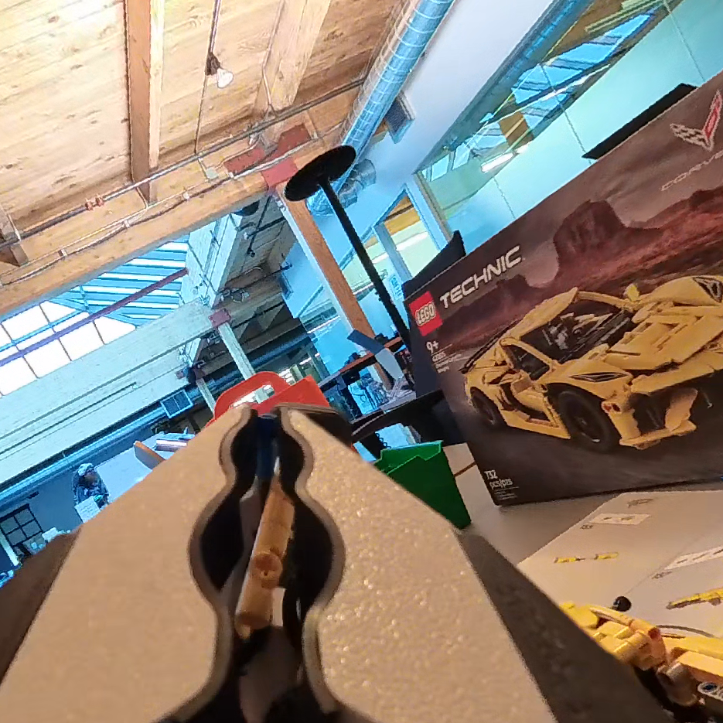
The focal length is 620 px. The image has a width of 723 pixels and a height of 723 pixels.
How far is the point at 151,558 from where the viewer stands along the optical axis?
83 millimetres

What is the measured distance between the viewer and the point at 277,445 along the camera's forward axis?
5.13 inches

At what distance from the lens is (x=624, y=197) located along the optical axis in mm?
521

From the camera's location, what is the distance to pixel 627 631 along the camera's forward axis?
0.250m

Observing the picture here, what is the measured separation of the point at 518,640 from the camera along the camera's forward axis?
0.076 meters

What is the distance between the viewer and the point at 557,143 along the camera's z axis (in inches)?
210.75

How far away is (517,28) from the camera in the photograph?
4912 millimetres

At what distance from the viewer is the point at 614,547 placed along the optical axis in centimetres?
48.3
